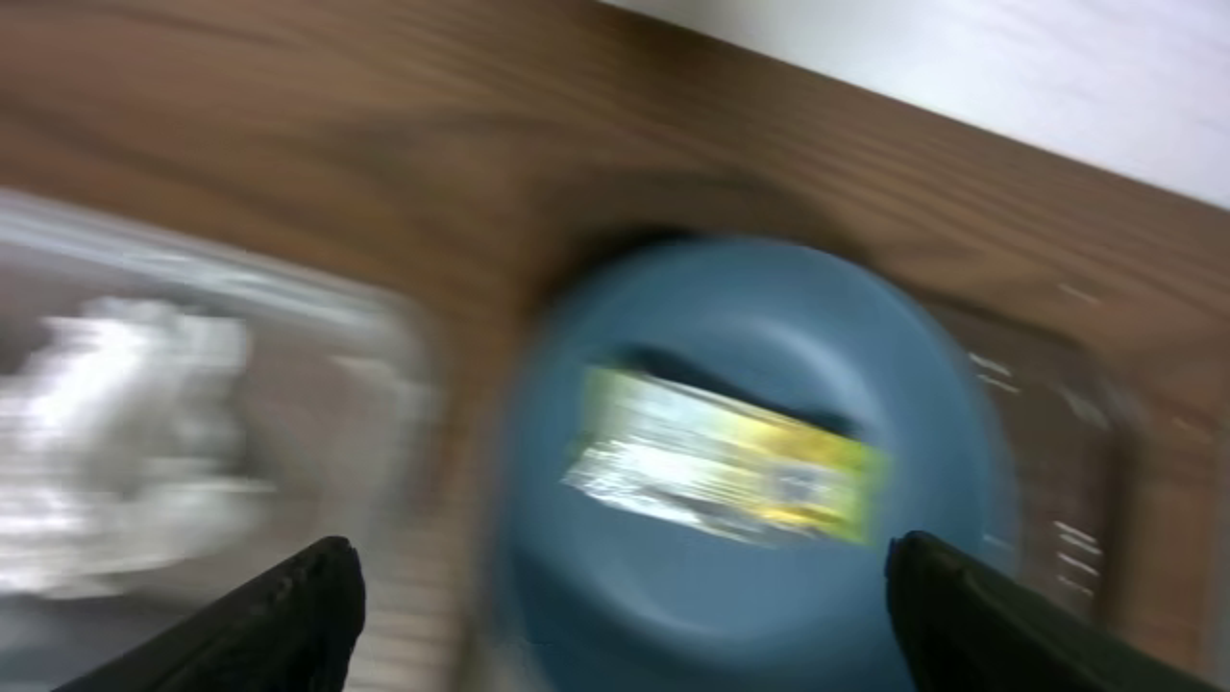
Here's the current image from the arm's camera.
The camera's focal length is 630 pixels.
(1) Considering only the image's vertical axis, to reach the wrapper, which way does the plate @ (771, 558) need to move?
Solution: up
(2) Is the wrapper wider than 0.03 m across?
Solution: yes
